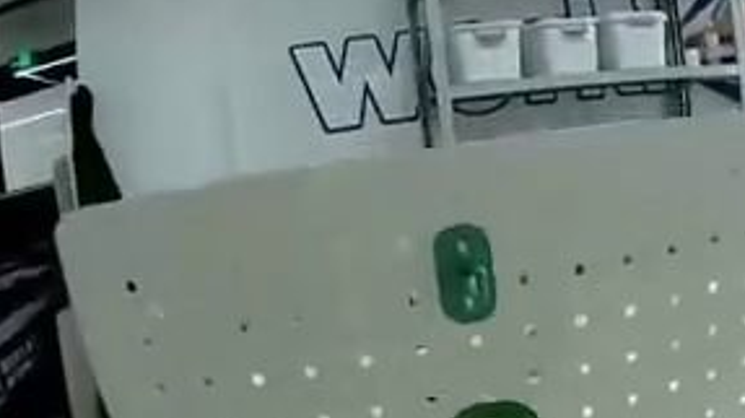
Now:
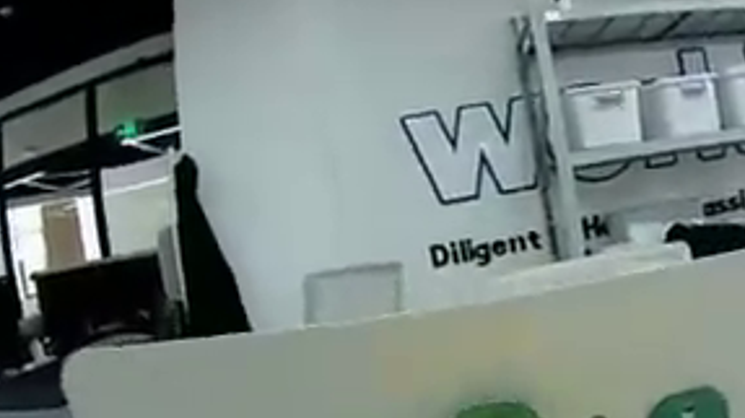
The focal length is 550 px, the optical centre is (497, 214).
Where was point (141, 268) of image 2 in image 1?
[39, 201]
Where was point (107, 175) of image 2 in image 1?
[2, 108]
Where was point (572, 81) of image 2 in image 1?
[457, 19]
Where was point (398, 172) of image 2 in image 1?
[285, 101]
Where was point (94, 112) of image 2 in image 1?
out of view
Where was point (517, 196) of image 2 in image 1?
[399, 126]
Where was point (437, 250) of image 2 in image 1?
hidden
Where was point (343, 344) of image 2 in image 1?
[254, 185]
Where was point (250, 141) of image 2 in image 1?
[144, 70]
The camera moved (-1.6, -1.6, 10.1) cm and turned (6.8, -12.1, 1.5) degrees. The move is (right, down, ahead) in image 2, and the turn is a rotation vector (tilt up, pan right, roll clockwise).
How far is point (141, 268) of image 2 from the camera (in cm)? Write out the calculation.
In image 1: (39, 201)
Lens distortion: too large to triangulate
Estimated depth ≈ 268.4 cm
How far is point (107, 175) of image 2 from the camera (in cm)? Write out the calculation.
In image 1: (2, 108)
Lens distortion: too large to triangulate
Estimated depth ≈ 299.4 cm
